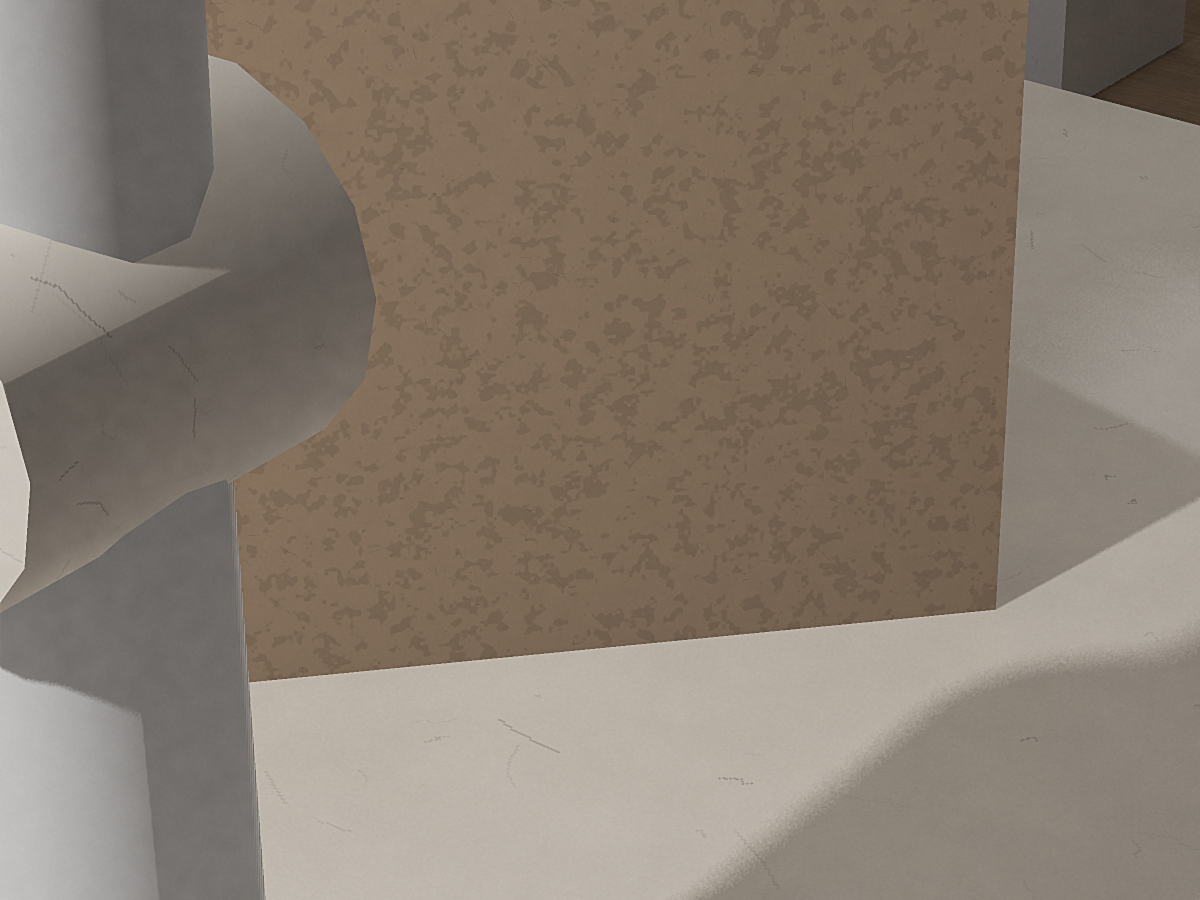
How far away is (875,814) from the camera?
710 millimetres

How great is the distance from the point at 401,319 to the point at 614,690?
103 millimetres

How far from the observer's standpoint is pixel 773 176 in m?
0.72

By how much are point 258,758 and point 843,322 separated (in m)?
0.17

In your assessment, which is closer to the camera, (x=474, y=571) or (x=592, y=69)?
(x=592, y=69)

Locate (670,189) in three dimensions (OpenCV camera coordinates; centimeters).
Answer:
(1.6, -5.8, 71.8)

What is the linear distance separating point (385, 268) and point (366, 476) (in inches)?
2.06

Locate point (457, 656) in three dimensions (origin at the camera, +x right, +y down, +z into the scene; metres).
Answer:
(-0.034, 0.049, 0.766)

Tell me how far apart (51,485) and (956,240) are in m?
0.33

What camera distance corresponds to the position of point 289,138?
1.596 ft

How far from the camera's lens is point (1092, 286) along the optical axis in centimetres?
94.3

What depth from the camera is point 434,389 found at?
73.2 centimetres

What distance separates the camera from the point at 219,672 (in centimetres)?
50.5

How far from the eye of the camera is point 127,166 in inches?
17.84

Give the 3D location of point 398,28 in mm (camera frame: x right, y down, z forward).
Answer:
(-43, -90, 690)

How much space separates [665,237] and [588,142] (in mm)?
30

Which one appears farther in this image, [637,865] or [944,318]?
[944,318]

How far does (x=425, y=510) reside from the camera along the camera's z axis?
74.6cm

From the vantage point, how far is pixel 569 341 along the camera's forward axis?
0.73m

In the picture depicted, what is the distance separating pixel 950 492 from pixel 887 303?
5.4 centimetres
